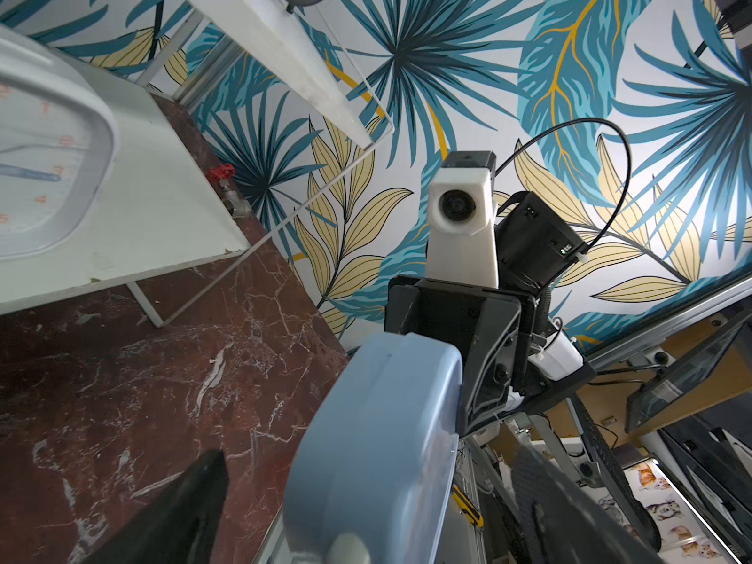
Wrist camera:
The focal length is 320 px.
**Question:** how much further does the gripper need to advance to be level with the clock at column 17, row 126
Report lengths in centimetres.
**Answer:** 8.0 cm.

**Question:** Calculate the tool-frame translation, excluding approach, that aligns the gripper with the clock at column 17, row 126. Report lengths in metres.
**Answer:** 0.144 m left and 0.083 m up.

